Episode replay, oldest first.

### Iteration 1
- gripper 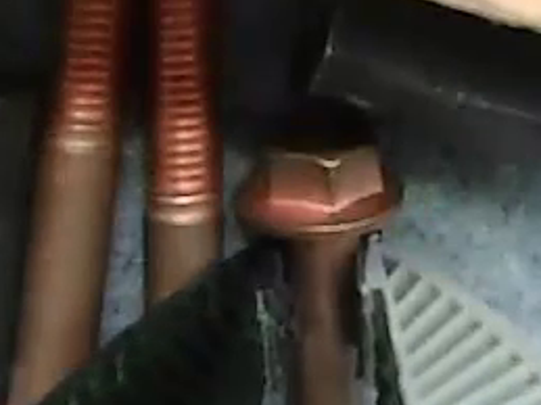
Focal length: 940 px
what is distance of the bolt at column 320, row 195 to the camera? About 114 mm

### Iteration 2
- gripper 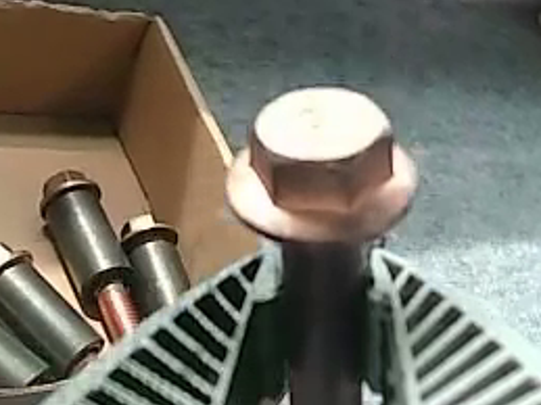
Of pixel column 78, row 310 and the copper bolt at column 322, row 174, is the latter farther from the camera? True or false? False
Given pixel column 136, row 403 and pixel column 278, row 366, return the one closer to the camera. Pixel column 136, row 403
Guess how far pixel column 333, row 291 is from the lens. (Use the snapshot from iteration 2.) About 115 mm
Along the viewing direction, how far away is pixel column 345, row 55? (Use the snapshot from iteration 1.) About 111 mm
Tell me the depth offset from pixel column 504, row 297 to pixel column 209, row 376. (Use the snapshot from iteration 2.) About -293 mm
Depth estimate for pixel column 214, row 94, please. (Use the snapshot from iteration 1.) About 120 mm
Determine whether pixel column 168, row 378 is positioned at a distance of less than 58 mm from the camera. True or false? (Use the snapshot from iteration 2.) False
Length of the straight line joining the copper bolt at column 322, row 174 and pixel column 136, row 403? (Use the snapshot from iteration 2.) About 31 mm
